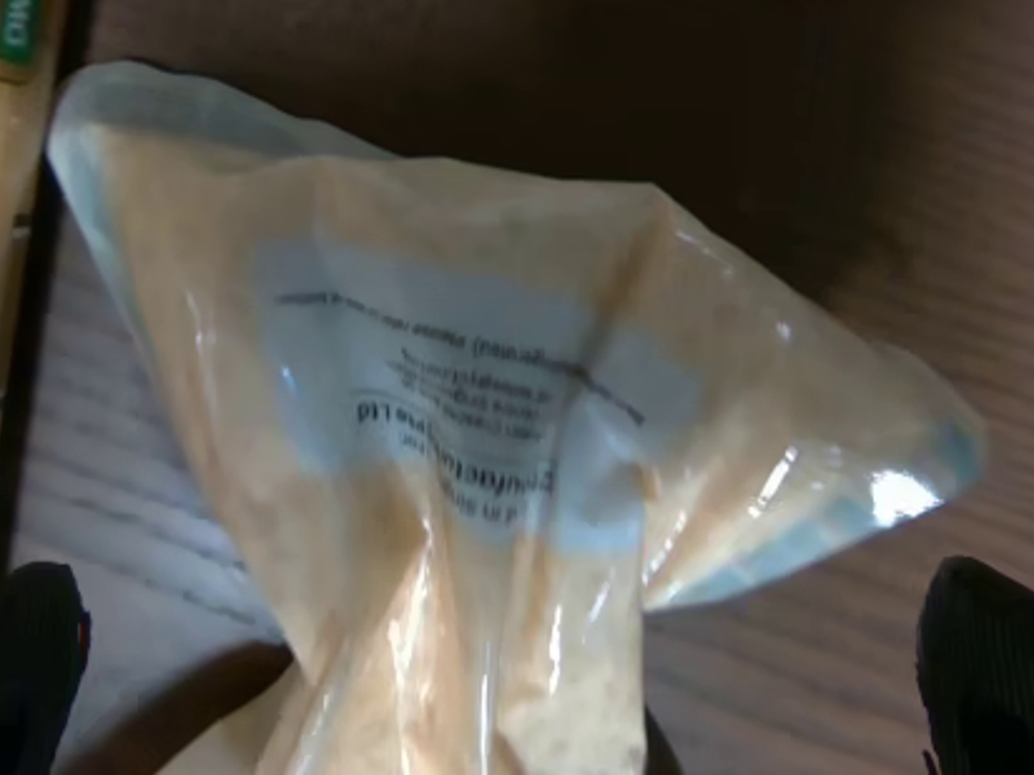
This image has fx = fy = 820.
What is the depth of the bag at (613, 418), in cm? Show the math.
Real size ≈ 11.5 cm
Endpoints: (171, 418), (980, 418)
Size in pixels = 980 - 171 = 809 px
Distance from the camera = focal length × real size / size in pixels = 820 × 11.5 / 809 = 11.7 cm
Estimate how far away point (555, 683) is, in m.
0.12
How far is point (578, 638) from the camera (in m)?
0.12
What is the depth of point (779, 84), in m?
0.14
